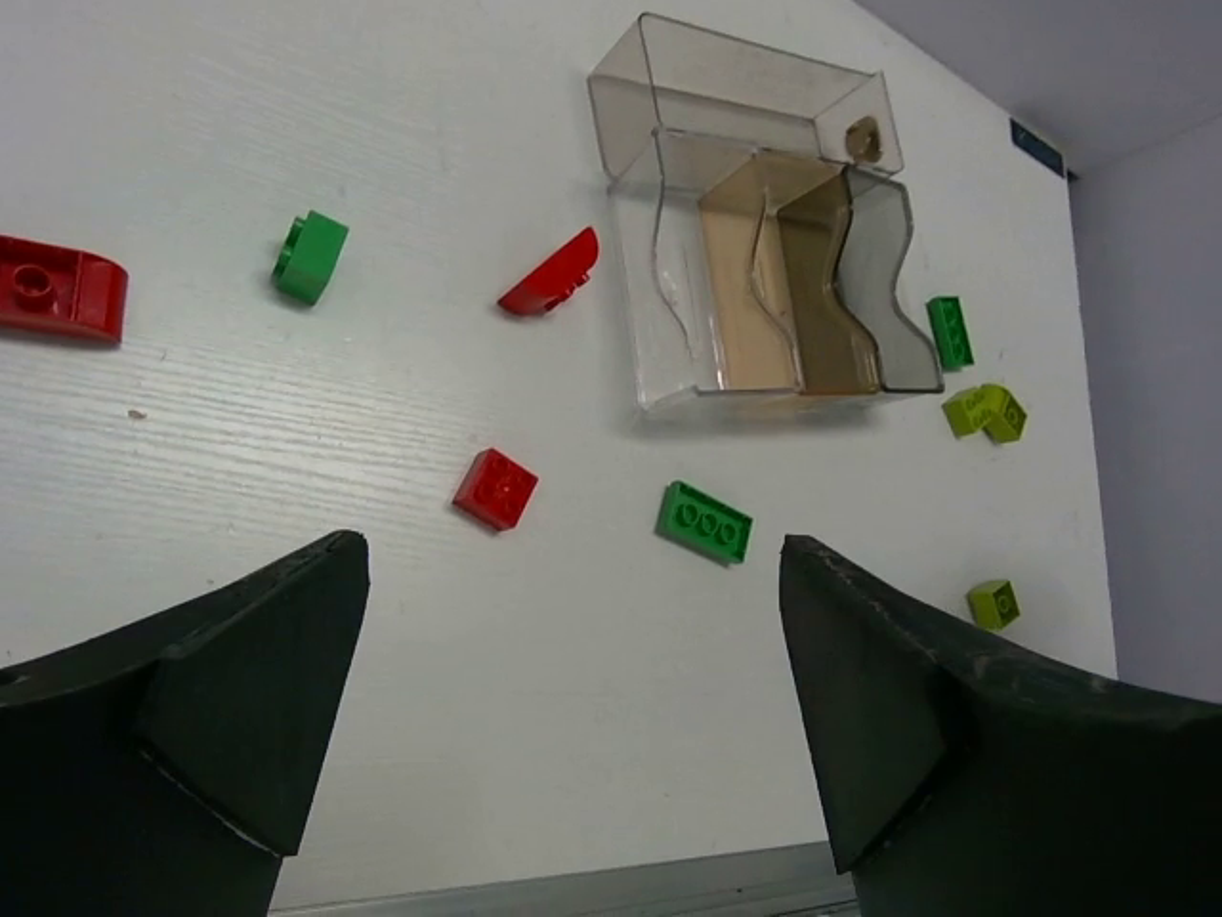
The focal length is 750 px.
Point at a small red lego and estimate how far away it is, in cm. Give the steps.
Location: (499, 488)
Edges: (466, 473), (525, 505)
Size in pixels = √((525 - 466)² + (505 - 473)²) = 67 px
Real size ≈ 3.5 cm
Depth = focal length · real size / size in pixels = 750 · 3.5 / 67 = 39.2 cm
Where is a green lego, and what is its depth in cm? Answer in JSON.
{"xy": [694, 520], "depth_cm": 46.6}
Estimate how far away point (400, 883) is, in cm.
35.2
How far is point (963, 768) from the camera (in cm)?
7.4
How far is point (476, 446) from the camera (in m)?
0.41
